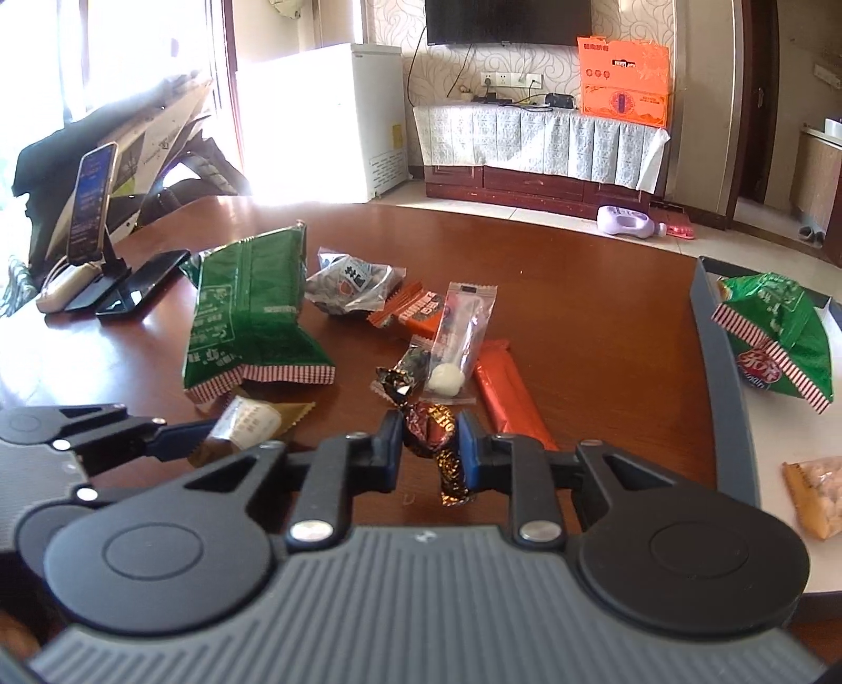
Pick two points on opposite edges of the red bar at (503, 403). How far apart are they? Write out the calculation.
Physical size ≈ 2.7 cm
Opposite edges: (487, 411), (529, 392)
Apparent size = √((529 − 487)² + (411 − 392)²) = 46 px
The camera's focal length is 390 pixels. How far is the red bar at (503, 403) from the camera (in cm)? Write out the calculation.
Depth = focal length × physical size / apparent size = 390 × 2.7 / 46 = 22.9 cm
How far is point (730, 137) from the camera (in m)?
1.43
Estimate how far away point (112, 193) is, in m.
0.76
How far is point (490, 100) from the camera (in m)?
1.91
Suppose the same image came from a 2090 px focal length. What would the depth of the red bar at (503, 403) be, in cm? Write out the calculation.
Depth = focal length × physical size / apparent size = 2090 × 2.7 / 46 = 122.7 cm
